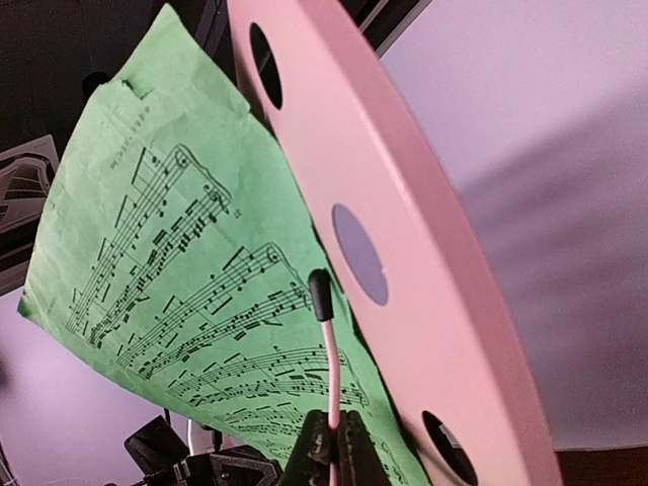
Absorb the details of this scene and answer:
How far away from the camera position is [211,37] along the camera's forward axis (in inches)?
77.57

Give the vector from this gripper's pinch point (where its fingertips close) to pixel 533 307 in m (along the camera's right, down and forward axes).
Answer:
(0.371, 0.068, 0.451)

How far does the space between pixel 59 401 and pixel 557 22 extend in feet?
3.87

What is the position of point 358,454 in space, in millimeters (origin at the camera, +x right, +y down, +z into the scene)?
(7, 48, 66)

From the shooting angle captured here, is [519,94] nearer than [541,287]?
Yes

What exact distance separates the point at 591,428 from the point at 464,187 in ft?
1.87

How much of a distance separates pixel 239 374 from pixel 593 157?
0.53 metres

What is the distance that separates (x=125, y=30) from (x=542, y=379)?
2.70 m

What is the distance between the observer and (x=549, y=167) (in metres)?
0.45

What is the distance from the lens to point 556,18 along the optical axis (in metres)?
0.35

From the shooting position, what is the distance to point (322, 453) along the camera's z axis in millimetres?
68

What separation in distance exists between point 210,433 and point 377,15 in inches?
97.87

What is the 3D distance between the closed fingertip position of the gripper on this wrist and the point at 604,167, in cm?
51.7

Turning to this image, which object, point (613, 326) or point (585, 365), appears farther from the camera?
point (585, 365)

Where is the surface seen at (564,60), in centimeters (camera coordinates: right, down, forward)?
(34.0, -25.9, 36.7)

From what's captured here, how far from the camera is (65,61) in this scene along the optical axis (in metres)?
1.51

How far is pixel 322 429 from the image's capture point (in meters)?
0.08

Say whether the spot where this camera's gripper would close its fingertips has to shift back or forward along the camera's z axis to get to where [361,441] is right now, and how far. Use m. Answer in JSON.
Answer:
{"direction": "back", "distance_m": 0.021}

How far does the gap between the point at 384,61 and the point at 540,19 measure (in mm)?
314

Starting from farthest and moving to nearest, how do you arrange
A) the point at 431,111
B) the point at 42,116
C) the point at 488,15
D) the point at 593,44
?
1. the point at 42,116
2. the point at 431,111
3. the point at 488,15
4. the point at 593,44

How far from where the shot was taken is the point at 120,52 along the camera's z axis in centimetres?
183.3

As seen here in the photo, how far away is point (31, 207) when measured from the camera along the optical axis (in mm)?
1781

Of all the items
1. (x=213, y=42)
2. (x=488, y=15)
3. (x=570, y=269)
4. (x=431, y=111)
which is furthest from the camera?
(x=213, y=42)

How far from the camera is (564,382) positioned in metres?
0.52

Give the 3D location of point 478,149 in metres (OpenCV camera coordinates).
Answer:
(0.255, -0.154, 0.534)

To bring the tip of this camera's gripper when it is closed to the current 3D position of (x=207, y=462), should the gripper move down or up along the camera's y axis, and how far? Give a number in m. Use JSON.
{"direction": "down", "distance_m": 0.151}

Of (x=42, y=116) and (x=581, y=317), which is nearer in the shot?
(x=581, y=317)
